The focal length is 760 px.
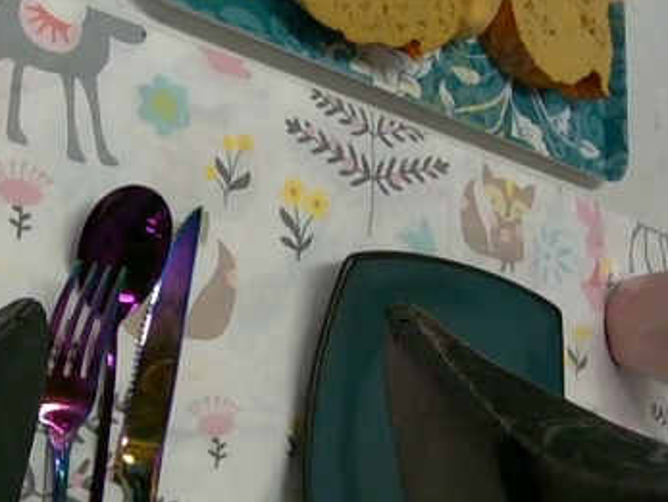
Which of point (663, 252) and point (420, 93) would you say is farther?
point (663, 252)

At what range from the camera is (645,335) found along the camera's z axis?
500mm

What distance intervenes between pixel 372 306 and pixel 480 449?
275mm

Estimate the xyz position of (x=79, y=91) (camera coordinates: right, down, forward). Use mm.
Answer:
(-105, -66, 302)

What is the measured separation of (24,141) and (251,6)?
137 millimetres

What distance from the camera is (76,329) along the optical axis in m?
0.28

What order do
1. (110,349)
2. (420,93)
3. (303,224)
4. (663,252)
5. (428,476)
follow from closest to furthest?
(428,476)
(110,349)
(303,224)
(420,93)
(663,252)

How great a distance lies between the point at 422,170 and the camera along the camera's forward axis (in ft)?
1.42

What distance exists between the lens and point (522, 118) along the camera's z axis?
0.49 m

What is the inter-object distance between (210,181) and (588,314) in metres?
0.29

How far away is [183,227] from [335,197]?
0.09m

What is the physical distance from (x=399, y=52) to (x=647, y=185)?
263 millimetres

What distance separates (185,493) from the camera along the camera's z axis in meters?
0.31

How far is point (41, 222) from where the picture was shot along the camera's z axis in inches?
11.22

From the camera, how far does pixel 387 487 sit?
364 millimetres

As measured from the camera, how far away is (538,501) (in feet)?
0.24

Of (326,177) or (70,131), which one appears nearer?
(70,131)

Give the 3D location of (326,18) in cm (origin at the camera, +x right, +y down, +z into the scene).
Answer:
(-0.4, -11.3, 36.6)

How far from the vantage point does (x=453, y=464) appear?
10.2 cm

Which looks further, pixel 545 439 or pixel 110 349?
pixel 110 349

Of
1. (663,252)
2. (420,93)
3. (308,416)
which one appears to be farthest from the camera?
(663,252)

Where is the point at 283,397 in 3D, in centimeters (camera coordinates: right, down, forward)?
(-2.4, 6.7, 35.0)

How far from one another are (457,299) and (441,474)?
0.30 m
